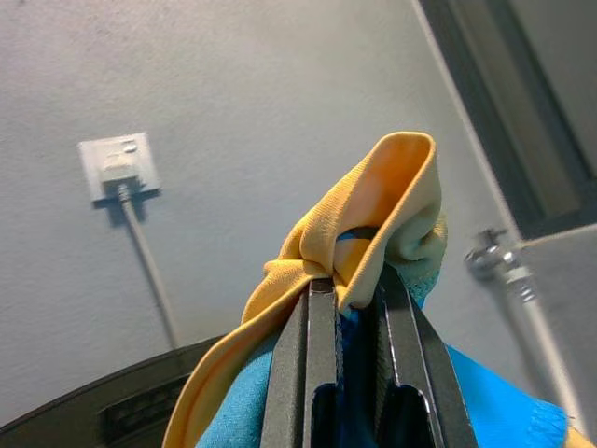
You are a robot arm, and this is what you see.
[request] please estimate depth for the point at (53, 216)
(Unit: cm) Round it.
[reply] 45 cm.
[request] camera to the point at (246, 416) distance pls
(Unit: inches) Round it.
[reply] 3 in.
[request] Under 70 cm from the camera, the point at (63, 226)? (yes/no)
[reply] Yes.
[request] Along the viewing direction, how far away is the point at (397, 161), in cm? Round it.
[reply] 9 cm.
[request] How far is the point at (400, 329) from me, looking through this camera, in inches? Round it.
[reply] 3 in.
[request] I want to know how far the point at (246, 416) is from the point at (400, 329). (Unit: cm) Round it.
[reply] 3 cm.
